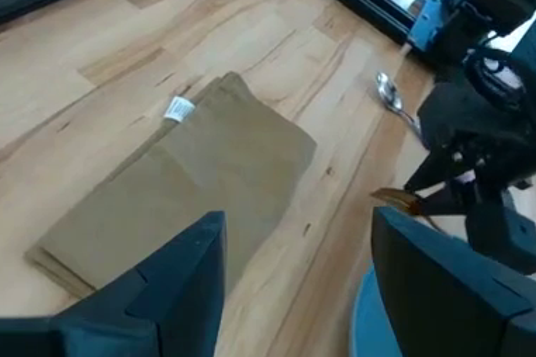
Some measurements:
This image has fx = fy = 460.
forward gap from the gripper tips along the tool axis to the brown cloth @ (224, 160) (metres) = 0.250
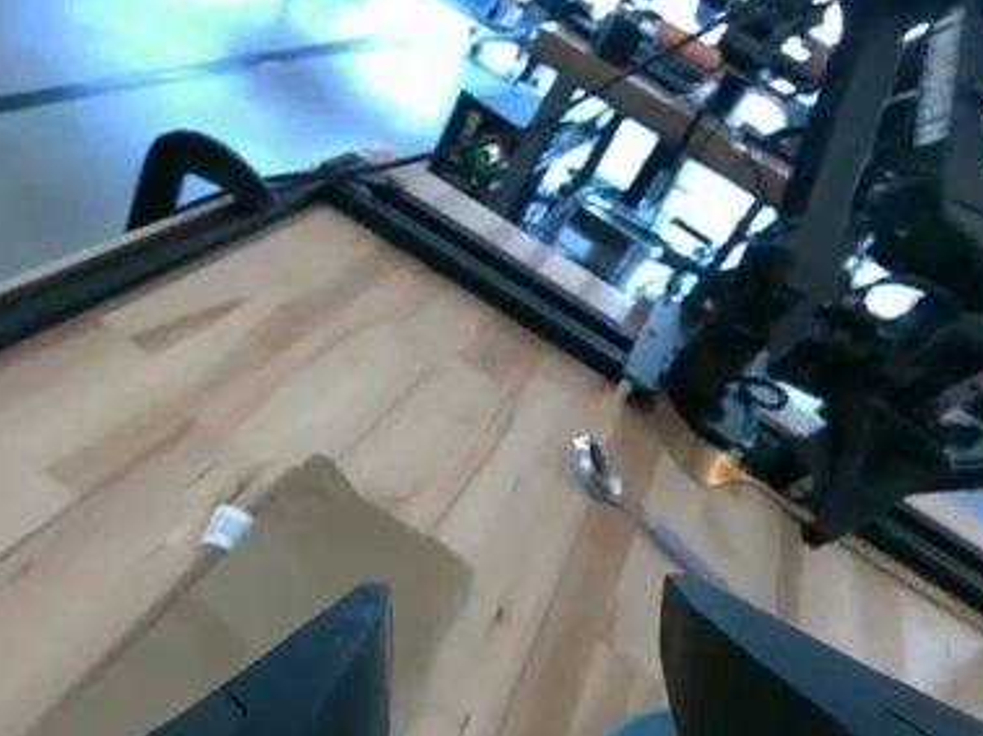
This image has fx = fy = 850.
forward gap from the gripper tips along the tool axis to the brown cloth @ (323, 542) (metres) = 0.289
